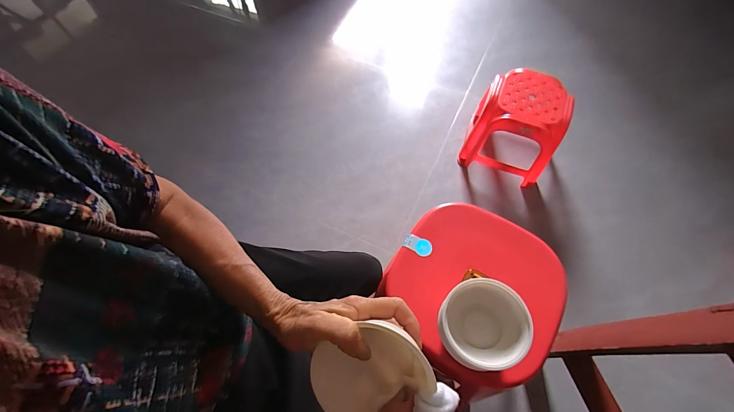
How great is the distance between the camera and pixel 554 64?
1383 mm

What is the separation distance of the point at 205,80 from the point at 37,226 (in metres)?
1.496

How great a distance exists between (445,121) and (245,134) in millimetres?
811

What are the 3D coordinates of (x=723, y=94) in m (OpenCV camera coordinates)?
(1.814, -0.571, 1.621)

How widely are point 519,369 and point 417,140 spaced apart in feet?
3.043

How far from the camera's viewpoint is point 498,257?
0.571 meters

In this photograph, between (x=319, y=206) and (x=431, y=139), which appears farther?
(x=431, y=139)

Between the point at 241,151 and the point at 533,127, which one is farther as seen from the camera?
the point at 241,151

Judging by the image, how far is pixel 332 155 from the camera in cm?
121.9

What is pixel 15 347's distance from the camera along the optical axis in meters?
0.162

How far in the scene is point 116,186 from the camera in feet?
0.871

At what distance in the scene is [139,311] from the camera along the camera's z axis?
0.248 meters

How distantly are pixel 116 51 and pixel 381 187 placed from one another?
4.387ft

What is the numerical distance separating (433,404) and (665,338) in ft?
1.378

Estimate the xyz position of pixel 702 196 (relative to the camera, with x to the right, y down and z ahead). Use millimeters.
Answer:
(1256, -35, 1191)

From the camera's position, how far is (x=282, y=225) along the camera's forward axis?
3.727ft

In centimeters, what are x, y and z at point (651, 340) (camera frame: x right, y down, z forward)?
(41.9, 19.9, 46.9)

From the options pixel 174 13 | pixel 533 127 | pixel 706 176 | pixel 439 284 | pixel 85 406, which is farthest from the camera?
pixel 174 13

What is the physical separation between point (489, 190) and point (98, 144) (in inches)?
45.41

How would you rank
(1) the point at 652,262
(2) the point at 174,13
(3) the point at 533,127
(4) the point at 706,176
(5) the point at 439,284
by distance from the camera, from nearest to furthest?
(5) the point at 439,284, (3) the point at 533,127, (1) the point at 652,262, (4) the point at 706,176, (2) the point at 174,13

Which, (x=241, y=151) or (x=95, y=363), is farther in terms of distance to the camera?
(x=241, y=151)

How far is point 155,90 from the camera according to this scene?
1370mm

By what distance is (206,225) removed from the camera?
1.082 ft
